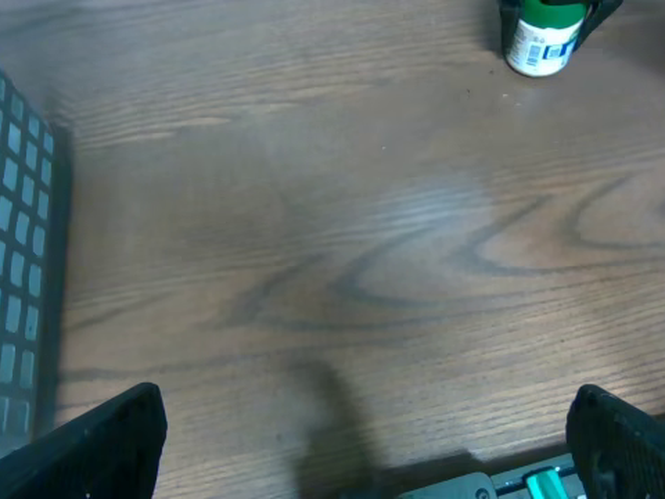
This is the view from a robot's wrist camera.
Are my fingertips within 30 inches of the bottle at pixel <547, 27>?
yes
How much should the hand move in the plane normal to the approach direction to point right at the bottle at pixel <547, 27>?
6.9 inches to the right, 3.0 inches up
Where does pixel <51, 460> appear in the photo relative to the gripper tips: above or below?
below
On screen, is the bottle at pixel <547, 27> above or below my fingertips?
above
